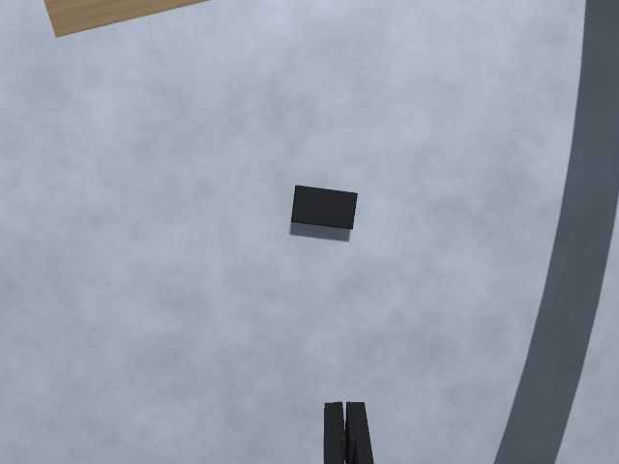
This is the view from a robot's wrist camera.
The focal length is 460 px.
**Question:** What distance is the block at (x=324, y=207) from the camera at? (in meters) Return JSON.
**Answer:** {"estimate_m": 0.364}

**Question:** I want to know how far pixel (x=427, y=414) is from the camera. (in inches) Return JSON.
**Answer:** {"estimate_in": 16.0}

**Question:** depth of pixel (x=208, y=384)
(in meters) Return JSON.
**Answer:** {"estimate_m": 0.395}

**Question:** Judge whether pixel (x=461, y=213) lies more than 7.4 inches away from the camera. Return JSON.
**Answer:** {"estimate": true}

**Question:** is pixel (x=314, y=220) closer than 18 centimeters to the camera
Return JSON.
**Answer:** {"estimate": false}

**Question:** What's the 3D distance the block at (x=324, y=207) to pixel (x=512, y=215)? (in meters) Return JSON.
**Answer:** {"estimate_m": 0.164}

